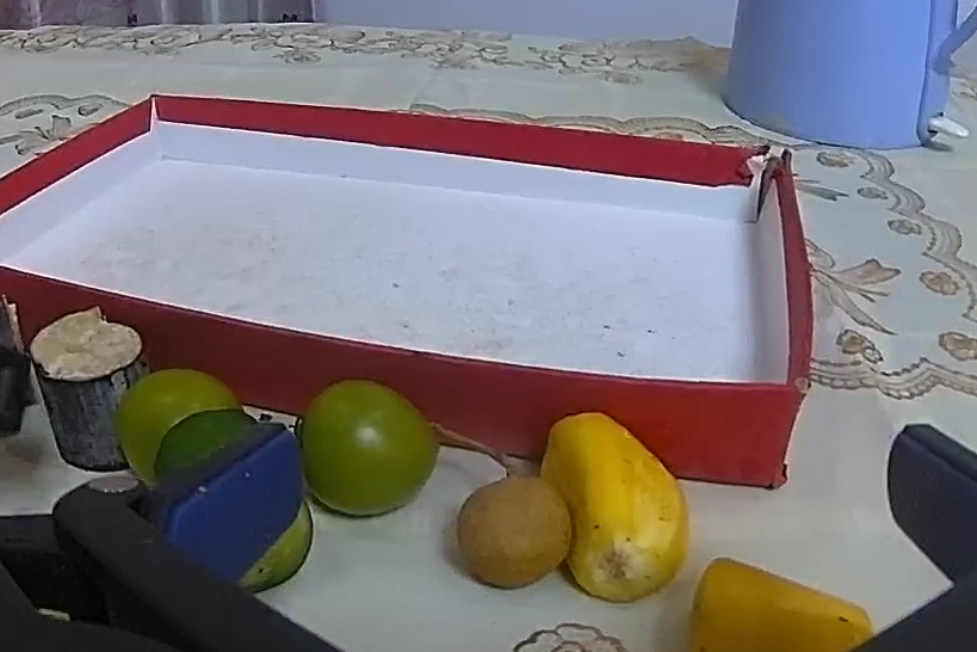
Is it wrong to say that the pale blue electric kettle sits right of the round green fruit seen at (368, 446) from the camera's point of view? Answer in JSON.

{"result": "no"}

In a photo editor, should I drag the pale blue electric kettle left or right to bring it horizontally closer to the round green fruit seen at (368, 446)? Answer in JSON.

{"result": "left"}

